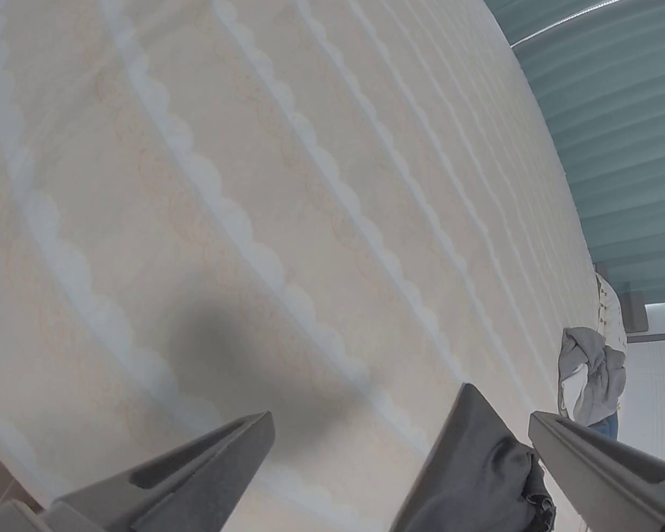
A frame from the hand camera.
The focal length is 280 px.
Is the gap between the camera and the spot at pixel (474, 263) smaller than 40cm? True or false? True
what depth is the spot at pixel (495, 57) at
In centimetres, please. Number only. 55.1
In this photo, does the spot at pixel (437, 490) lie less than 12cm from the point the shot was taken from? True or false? False
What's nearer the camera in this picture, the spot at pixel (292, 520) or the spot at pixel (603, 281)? spot at pixel (292, 520)
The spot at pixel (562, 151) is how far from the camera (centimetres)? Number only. 105.3
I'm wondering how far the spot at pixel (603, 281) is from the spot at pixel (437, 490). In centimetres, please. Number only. 146.2
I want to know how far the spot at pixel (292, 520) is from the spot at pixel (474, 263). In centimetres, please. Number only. 27.6
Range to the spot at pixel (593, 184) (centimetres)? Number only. 101.1
